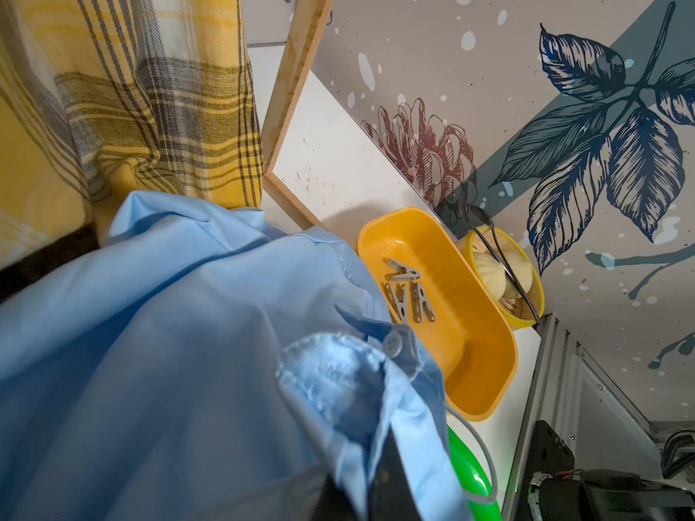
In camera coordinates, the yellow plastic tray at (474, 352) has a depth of 41.7 cm.
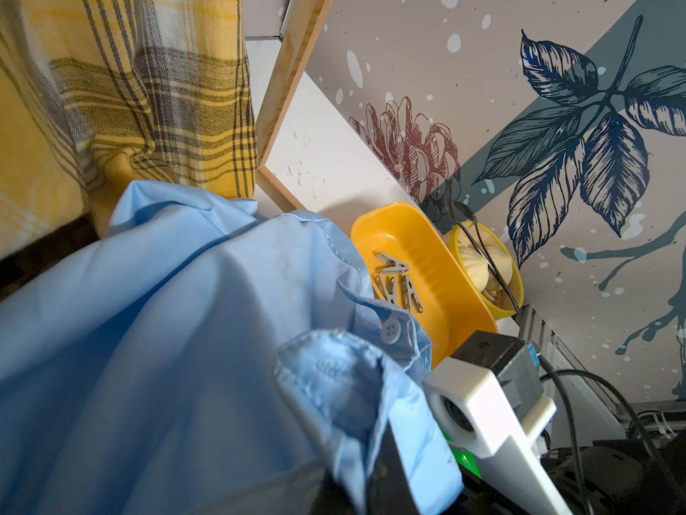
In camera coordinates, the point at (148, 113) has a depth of 23.2 cm.
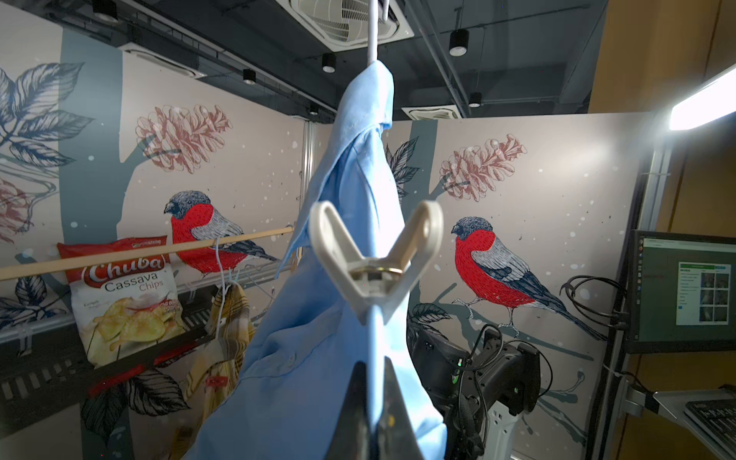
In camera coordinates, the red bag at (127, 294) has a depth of 53.7 cm.
